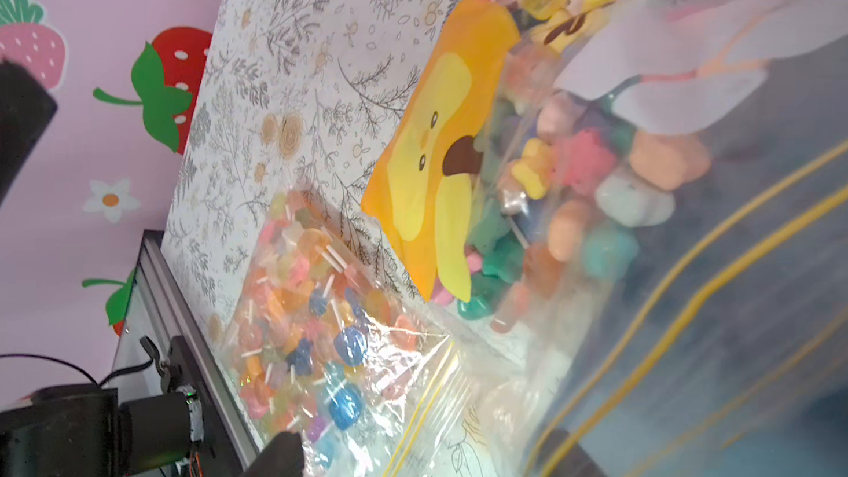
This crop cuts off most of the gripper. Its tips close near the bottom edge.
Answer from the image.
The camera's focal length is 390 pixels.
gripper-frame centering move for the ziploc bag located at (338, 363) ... left 5.3 cm, then down 9.3 cm
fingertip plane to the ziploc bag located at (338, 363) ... 12.6 cm
